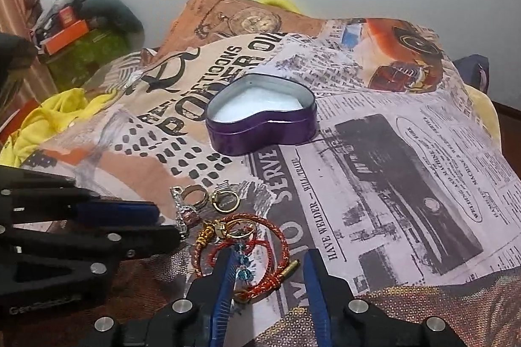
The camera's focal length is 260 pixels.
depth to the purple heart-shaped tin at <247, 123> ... 8.1 inches
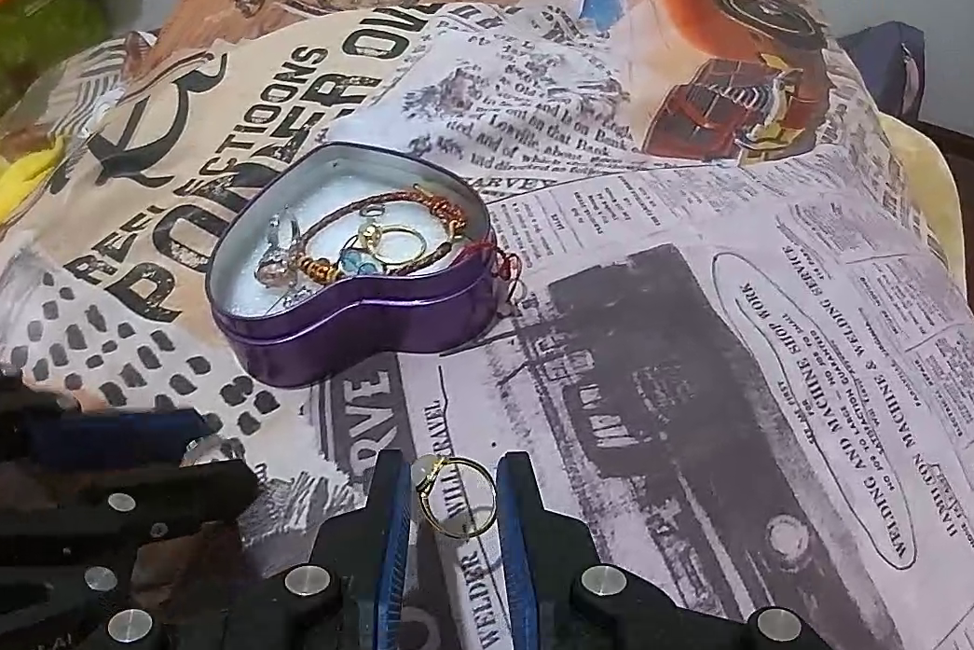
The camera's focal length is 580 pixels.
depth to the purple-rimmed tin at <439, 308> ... 7.1 inches
